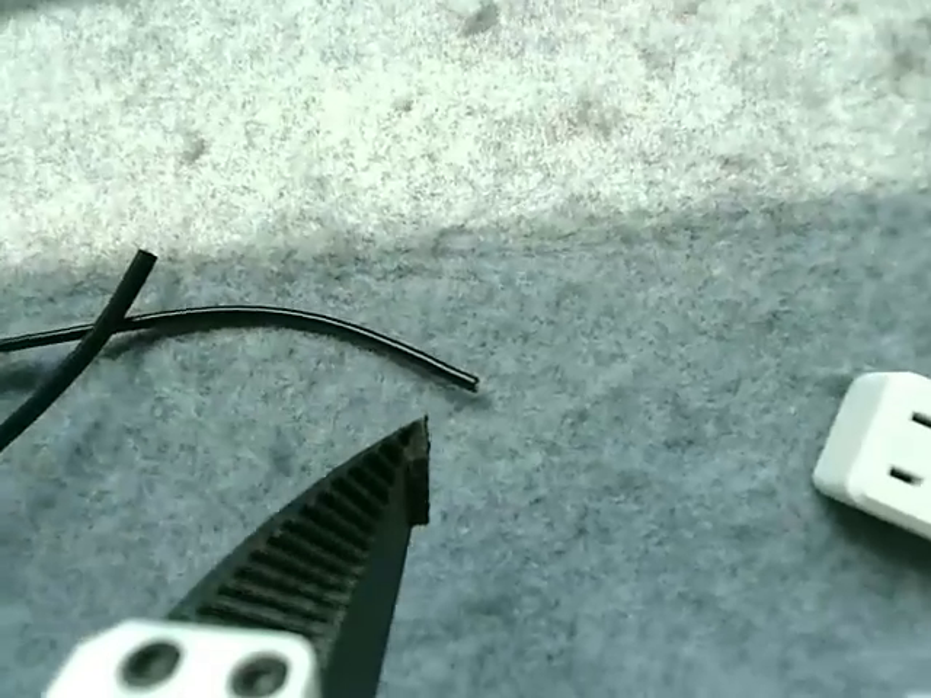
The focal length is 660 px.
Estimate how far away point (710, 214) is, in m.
0.160
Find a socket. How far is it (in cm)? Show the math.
Pixel: (880, 455)
Opposite edges: (871, 372), (871, 514)
Span in the image = 514 - 372 = 142 px
True span ~ 2.9 cm
Depth = focal length * true span / span in the image = 660 * 2.9 / 142 = 13.5 cm
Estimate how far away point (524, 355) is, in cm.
16.1
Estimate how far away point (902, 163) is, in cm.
15.5
